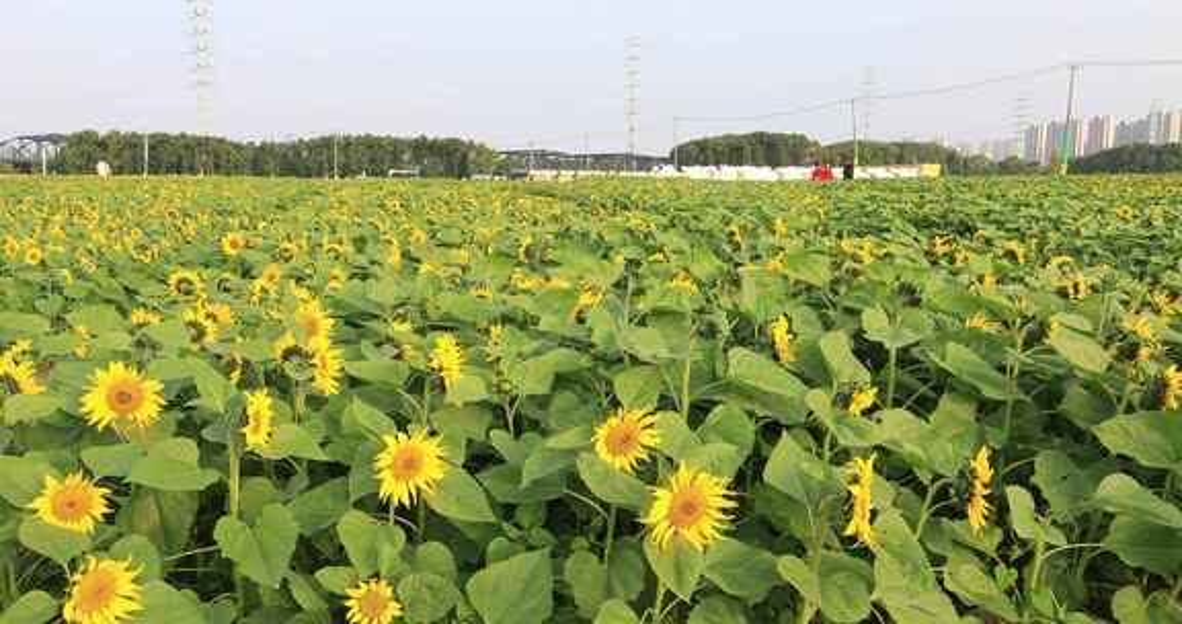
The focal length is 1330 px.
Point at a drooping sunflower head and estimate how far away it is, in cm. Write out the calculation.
Position in the image: (690, 510)
Edges: (649, 532), (725, 487)
Size in pixels = √((725 - 649)² + (532 - 487)²) = 88 px
Actual size ≈ 16.3 cm
Depth = focal length × actual size / size in pixels = 1330 × 16.3 / 88 = 246.4 cm
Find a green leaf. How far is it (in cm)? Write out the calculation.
Position in the image: (173, 466)
Edges: (132, 466), (218, 475)
Size in pixels = √((218 - 132)² + (475 - 466)²) = 86 px
Actual size ≈ 16.7 cm
Depth = focal length × actual size / size in pixels = 1330 × 16.7 / 86 = 258.3 cm
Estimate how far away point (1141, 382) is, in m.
3.150
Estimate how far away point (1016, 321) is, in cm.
363.6
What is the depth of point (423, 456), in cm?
263.6
